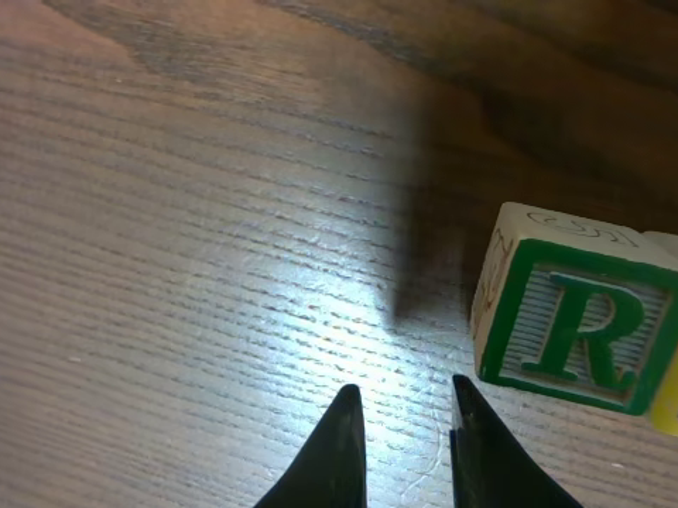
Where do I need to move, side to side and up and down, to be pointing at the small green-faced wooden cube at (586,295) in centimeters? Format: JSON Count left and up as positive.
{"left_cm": -3.2, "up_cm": 3.4}
